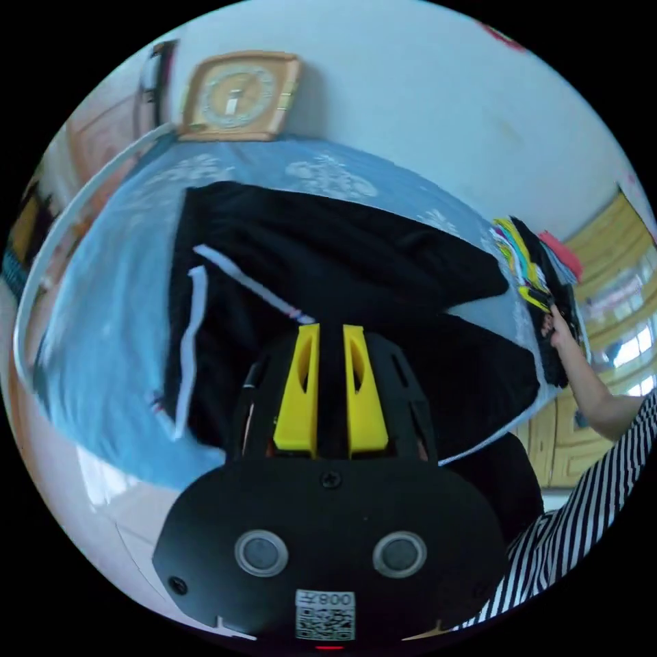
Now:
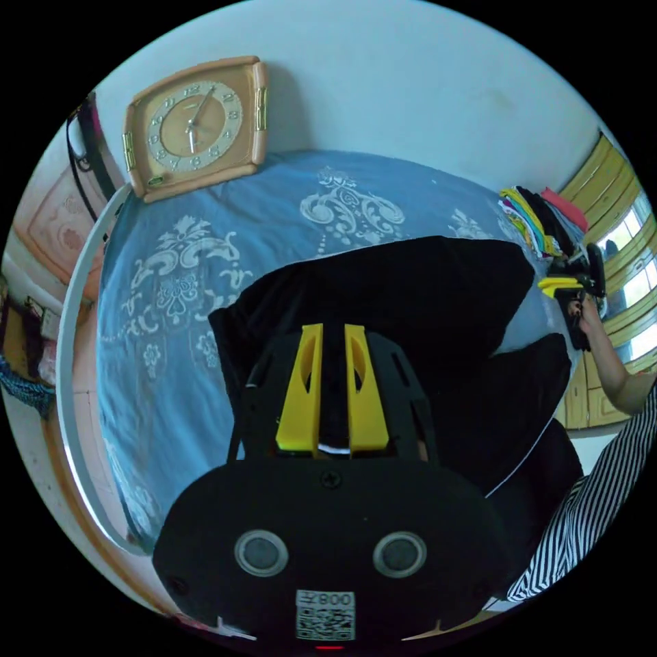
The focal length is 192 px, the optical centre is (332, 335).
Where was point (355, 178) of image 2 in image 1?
[346, 163]
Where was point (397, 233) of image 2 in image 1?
[362, 199]
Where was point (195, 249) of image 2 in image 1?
[200, 170]
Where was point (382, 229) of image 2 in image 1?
[349, 193]
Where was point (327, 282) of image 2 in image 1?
[278, 198]
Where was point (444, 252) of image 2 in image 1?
[402, 221]
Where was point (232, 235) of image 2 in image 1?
[230, 168]
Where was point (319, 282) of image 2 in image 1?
[271, 196]
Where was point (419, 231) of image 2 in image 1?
[384, 205]
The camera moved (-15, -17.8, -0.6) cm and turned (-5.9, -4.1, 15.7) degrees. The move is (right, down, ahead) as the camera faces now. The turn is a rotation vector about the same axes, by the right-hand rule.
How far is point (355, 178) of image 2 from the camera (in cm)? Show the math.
Match in image 1: (346, 163)
Lens distortion: too large to triangulate
Depth by eye ~ 44.2 cm
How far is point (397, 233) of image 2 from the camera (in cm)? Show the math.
Match in image 1: (362, 199)
Lens distortion: too large to triangulate
Depth by eye ~ 39.9 cm
